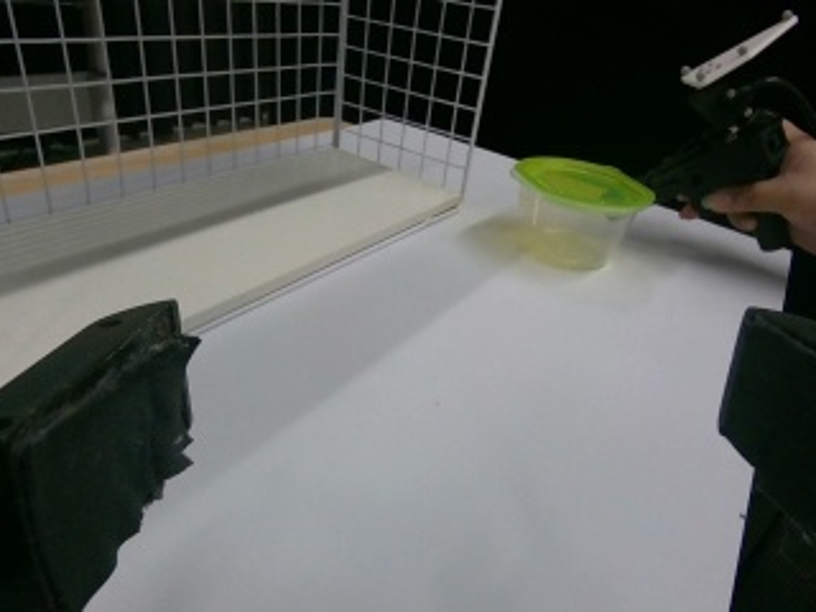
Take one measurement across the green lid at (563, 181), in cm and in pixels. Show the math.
Actual size ≈ 11.0 cm
Opposite edges: (512, 173), (653, 197)
Apparent size = √((653 − 512)² + (197 − 173)²) = 143 px
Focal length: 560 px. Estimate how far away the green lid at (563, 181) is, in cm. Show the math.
Distance = focal length × actual size / apparent size = 560 × 11.0 / 143 = 43.1 cm
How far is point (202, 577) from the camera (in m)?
0.190
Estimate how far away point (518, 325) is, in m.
0.357
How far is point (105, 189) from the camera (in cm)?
40.7
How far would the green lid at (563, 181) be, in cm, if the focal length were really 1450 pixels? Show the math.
Distance = focal length × actual size / apparent size = 1450 × 11.0 / 143 = 111.5 cm
